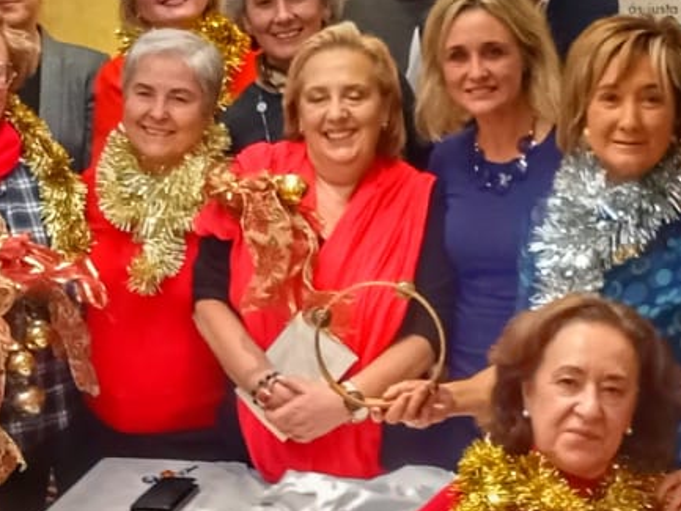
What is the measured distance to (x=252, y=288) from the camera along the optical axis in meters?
2.34

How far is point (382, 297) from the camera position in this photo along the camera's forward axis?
2262 millimetres

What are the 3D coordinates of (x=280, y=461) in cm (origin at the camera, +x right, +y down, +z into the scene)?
(-9, 31, 241)

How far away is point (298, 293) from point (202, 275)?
172 millimetres

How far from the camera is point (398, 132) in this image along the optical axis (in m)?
2.32

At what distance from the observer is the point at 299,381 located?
7.63 ft

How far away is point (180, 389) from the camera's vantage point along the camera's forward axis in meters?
2.47

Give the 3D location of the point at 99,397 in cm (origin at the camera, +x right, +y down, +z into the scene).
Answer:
(-37, 22, 248)

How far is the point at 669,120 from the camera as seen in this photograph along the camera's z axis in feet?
6.74

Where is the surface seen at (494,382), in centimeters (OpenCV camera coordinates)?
(20, 16, 202)

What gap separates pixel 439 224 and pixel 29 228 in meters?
0.62

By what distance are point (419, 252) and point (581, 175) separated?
0.90 feet

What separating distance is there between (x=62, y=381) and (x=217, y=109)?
48 centimetres

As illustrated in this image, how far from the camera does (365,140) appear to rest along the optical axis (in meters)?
2.29

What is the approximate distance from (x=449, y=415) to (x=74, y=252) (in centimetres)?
63

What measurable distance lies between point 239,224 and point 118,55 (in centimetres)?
37

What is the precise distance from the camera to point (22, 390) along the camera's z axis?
2.34 meters

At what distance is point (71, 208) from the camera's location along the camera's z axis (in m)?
2.42
